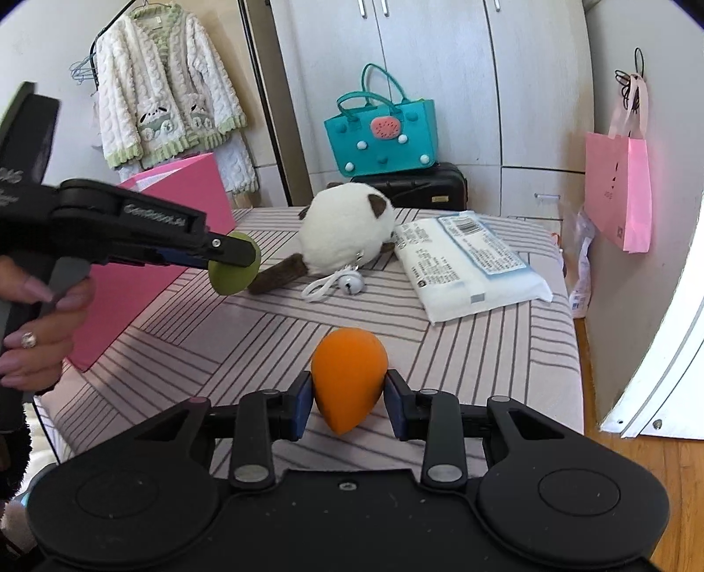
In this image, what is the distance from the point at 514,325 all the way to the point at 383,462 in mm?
129

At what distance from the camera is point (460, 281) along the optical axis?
8.59 inches

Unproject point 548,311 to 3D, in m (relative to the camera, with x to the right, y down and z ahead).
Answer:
(0.148, 0.004, 0.210)

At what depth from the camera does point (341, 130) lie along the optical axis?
86.1 centimetres

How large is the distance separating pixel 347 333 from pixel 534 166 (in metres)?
1.104

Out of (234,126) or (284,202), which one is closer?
(234,126)

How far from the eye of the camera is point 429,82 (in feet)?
2.779

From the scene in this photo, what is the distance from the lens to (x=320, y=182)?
46.52 inches

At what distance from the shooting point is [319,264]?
26.7 cm

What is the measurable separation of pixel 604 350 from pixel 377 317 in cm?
92.6

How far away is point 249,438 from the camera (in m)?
0.070

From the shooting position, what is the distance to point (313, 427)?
0.172 metres

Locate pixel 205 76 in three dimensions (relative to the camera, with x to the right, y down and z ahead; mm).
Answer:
(-539, -874, 945)

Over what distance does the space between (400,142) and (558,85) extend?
1.928ft

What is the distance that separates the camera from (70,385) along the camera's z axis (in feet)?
0.732

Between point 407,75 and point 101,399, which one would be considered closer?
point 101,399

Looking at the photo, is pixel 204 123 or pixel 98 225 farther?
pixel 204 123

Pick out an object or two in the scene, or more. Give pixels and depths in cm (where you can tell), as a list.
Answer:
- orange egg-shaped sponge [350,379]: 13.4 cm
- pink box [198,185]: 35.0 cm
- small bell [348,284]: 25.9 cm
- bed [484,352]: 19.2 cm
- plush cat [343,229]: 25.2 cm
- pink paper bag [618,189]
